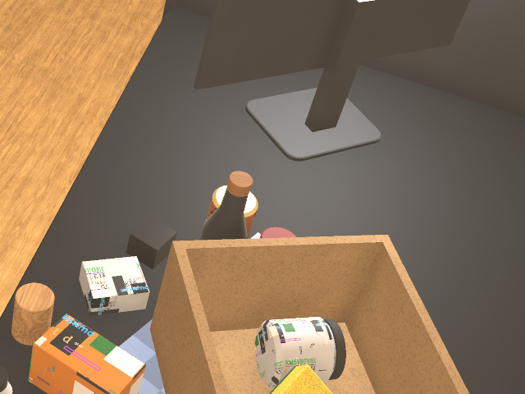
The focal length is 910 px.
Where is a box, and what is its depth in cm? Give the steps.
Pixel: (113, 286)
Endpoints: (82, 289), (145, 281)
Size in pixels = √((145 − 82)² + (289 − 281)²) = 64 px
Actual size ≈ 8.6 cm
Depth = focal length × actual size ÷ size in pixels = 910 × 8.6 ÷ 64 = 122.3 cm
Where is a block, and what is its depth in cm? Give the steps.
Pixel: (151, 242)
Endpoints: (139, 261), (162, 223)
Size in pixels = √((162 − 139)² + (261 − 223)²) = 44 px
Actual size ≈ 6.4 cm
Depth = focal length × actual size ÷ size in pixels = 910 × 6.4 ÷ 44 = 132.4 cm
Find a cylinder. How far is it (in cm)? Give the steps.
Pixel: (32, 313)
Endpoints: (29, 345), (36, 283)
Size in pixels = √((36 − 29)² + (345 − 283)²) = 62 px
Actual size ≈ 8.1 cm
Depth = focal length × actual size ÷ size in pixels = 910 × 8.1 ÷ 62 = 118.9 cm
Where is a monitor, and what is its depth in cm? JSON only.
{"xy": [312, 44], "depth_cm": 151.8}
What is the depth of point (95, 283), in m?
1.217
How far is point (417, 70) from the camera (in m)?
1.859
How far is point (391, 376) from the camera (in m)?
1.197
